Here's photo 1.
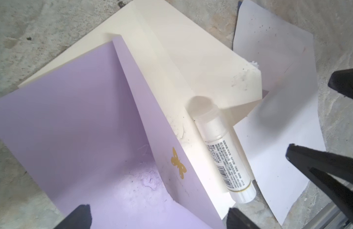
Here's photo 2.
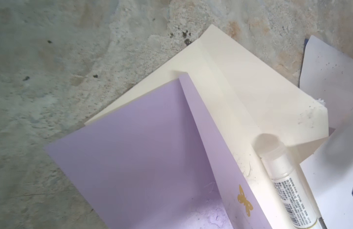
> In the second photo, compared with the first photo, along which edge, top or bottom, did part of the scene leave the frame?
bottom
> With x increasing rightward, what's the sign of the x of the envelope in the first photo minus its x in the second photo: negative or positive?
negative
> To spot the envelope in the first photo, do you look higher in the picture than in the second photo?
yes
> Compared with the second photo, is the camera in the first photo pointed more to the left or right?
right
